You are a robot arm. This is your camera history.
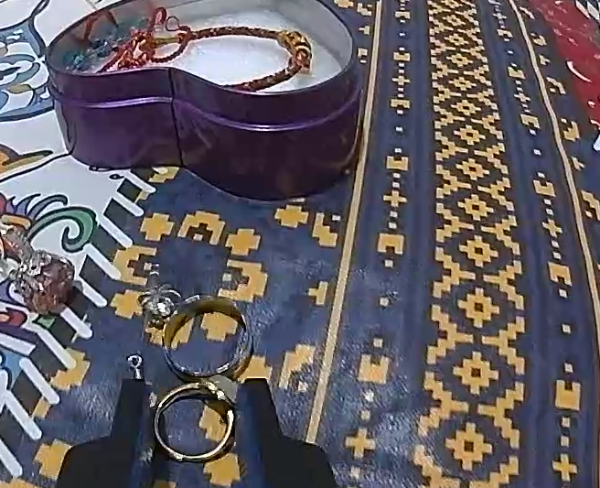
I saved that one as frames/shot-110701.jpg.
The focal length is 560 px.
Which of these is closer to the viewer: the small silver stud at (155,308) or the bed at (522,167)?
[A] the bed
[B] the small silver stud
B
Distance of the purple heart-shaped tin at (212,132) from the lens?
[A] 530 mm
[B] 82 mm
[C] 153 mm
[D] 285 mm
C
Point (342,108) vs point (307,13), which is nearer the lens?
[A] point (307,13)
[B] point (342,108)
B
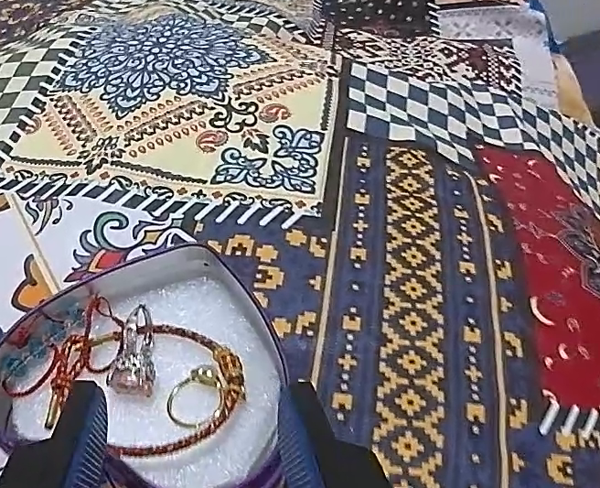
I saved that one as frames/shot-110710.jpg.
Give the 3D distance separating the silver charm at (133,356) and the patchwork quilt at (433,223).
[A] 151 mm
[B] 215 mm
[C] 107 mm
A
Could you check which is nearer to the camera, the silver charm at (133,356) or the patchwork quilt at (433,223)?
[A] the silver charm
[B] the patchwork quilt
A
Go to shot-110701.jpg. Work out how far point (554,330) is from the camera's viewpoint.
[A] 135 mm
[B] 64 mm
A
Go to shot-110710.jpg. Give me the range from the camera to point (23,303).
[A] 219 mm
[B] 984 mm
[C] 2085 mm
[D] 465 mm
A
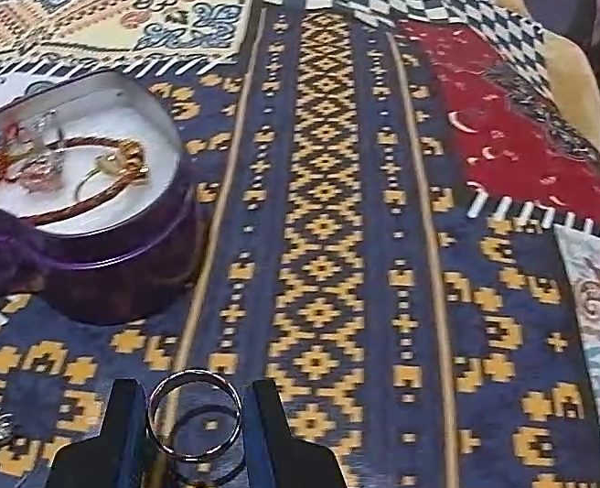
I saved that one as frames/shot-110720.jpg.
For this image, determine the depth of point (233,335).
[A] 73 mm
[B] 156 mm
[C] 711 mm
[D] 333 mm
B
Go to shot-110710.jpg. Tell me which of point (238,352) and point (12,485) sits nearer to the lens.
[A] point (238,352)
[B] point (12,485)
B
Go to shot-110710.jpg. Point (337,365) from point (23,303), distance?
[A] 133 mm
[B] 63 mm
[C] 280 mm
A
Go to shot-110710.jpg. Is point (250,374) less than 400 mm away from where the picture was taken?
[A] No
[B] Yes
B
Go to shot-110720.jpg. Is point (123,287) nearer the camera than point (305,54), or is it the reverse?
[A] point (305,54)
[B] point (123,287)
B
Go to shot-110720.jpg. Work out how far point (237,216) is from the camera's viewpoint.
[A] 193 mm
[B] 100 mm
A
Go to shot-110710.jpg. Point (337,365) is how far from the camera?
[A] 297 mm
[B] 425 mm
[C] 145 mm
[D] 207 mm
D
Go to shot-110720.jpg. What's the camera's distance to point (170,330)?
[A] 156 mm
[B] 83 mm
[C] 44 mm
A
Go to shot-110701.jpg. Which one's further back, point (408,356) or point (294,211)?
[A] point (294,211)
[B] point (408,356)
A
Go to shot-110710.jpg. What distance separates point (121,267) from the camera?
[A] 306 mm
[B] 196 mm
B
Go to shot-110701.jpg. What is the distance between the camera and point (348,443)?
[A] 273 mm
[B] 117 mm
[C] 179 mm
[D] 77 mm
B
